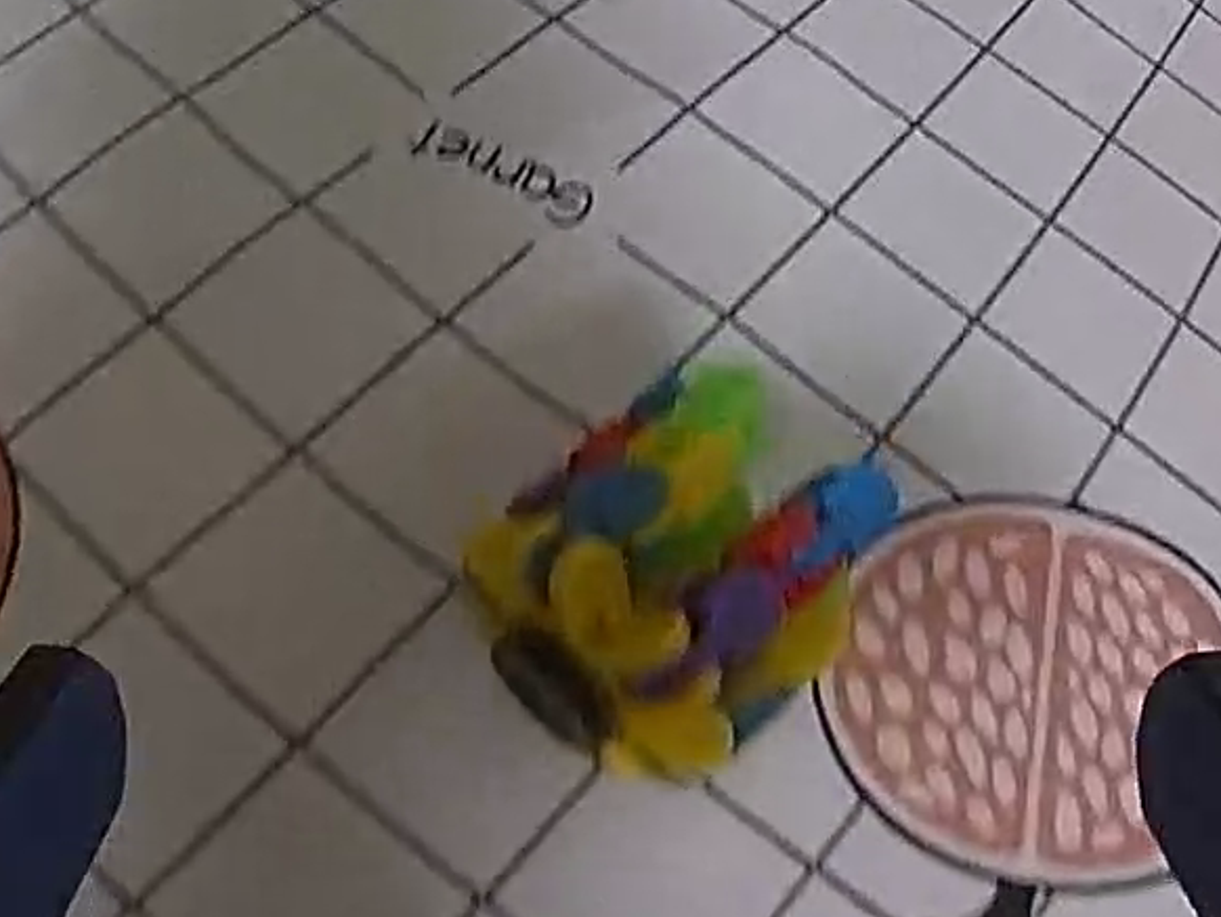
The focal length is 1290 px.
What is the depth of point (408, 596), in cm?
16.2
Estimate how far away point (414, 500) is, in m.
0.17
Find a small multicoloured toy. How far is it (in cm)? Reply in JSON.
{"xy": [655, 617], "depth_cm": 13.0}
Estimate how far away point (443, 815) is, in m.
0.15
